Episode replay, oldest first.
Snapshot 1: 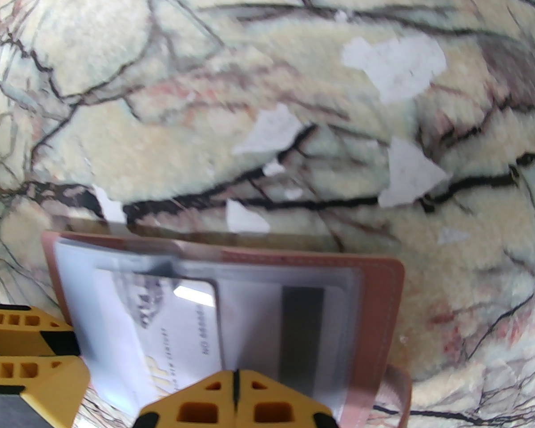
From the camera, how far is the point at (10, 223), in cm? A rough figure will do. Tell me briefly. The camera is 15 centimetres from the point at (10, 223).
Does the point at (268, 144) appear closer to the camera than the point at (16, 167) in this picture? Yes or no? Yes.
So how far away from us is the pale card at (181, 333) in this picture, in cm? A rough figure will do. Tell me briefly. Around 10 centimetres.
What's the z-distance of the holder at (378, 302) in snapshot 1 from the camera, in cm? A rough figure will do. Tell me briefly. The camera is 9 centimetres from the holder at (378, 302) in snapshot 1.
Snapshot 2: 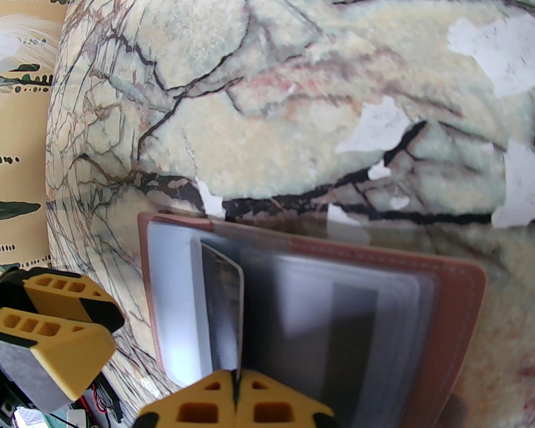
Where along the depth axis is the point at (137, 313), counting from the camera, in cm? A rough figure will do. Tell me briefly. About 20 centimetres from the camera.
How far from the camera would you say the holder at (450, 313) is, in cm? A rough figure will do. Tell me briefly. The holder at (450, 313) sits about 6 centimetres away.
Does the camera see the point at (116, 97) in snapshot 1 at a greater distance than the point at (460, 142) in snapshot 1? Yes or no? Yes.
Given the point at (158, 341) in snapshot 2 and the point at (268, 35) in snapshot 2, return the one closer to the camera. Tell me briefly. Should be the point at (268, 35) in snapshot 2.
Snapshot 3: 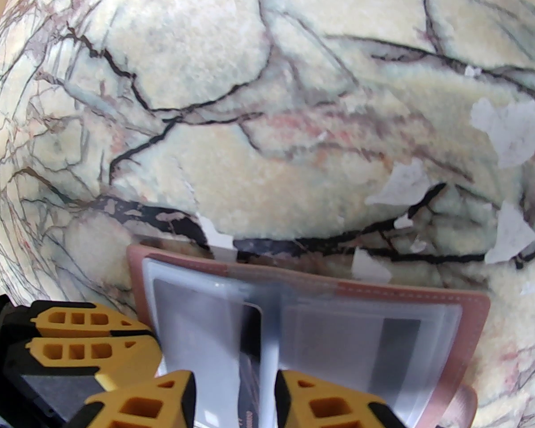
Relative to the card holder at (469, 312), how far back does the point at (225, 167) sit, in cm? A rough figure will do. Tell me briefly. By about 4 centimetres.
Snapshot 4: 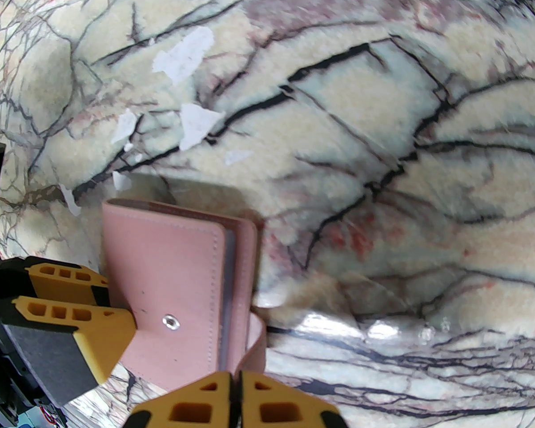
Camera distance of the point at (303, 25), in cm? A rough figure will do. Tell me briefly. It's about 11 centimetres away.
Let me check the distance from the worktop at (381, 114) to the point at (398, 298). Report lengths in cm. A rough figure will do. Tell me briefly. Roughly 7 centimetres in a straight line.
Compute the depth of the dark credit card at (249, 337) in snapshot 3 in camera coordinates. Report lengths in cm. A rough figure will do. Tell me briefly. It's about 12 centimetres away.
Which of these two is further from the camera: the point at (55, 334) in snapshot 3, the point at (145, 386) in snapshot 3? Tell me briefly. That's the point at (55, 334) in snapshot 3.
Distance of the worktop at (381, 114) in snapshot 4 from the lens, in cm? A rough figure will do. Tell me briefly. I'd estimate 11 centimetres.
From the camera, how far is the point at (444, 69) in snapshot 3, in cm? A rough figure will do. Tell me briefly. Around 8 centimetres.
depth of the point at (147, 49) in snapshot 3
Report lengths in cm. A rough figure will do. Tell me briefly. 13 centimetres from the camera.
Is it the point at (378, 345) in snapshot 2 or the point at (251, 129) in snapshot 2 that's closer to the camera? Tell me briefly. The nearer one is the point at (378, 345) in snapshot 2.
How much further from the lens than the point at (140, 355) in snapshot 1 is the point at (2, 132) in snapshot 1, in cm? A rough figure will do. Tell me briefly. It's 3 centimetres farther away.
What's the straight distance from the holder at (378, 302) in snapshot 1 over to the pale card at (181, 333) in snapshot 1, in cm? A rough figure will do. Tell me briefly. Best guess: 7 centimetres.
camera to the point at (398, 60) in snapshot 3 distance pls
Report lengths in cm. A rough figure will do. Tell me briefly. 9 centimetres, roughly.
